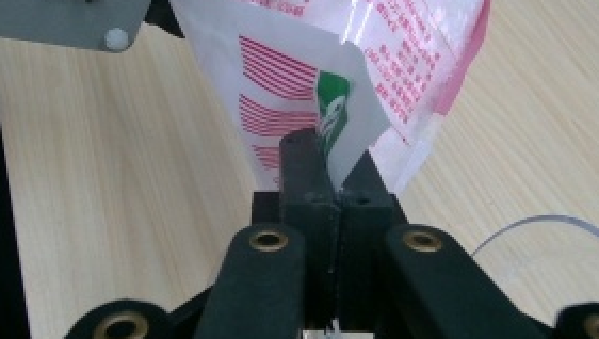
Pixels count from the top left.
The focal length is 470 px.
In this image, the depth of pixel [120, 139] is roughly 0.300 meters.
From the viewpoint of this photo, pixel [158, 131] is 0.310 meters away.
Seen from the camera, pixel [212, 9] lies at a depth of 0.136 meters.
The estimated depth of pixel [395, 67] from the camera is 0.149 meters.
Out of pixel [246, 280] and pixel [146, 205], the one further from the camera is pixel [146, 205].
